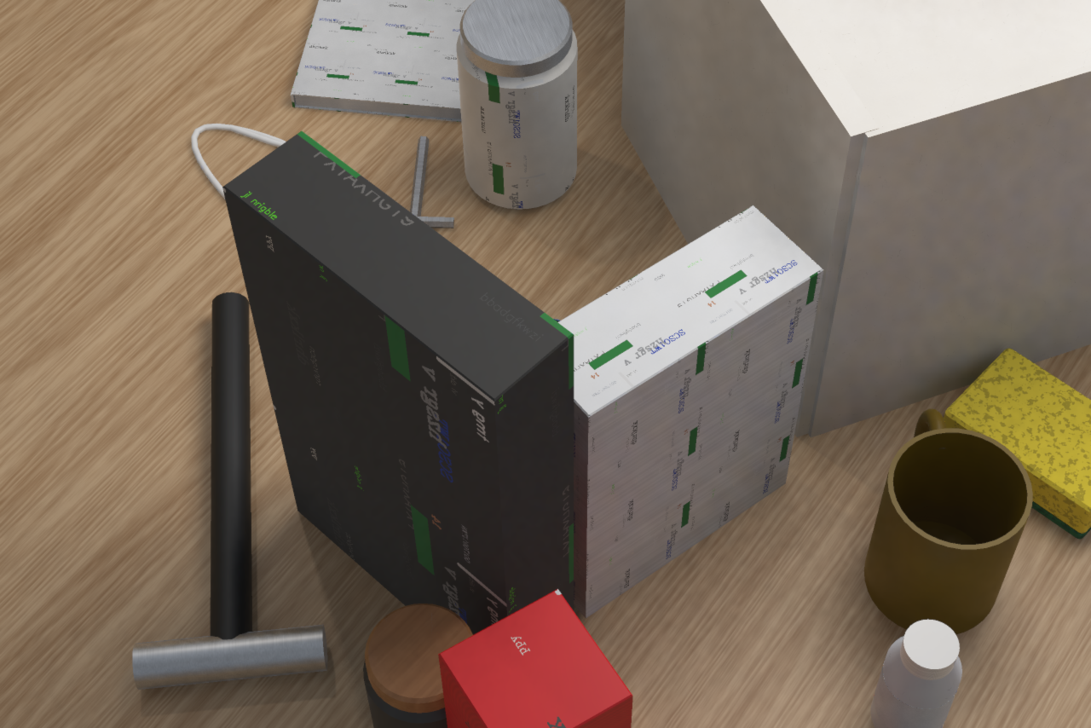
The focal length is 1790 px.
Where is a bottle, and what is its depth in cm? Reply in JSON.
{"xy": [918, 678], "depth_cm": 97.3}
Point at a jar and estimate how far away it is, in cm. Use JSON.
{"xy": [410, 666], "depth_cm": 92.8}
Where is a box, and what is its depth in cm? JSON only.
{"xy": [685, 399], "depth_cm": 96.4}
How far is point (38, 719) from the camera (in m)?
1.045
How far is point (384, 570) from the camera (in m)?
1.072
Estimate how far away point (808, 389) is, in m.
1.115
